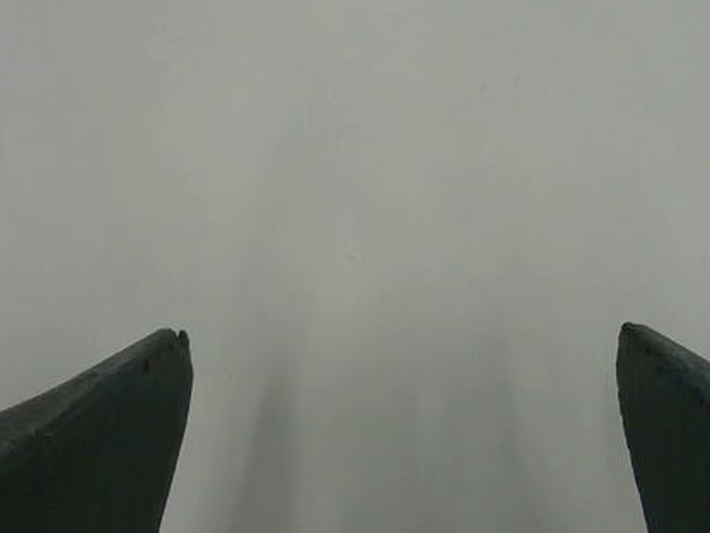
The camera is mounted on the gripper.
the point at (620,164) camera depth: 0.236 meters.
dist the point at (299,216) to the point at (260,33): 0.081 meters.
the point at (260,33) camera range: 0.272 meters.
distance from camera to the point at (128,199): 0.241 meters.
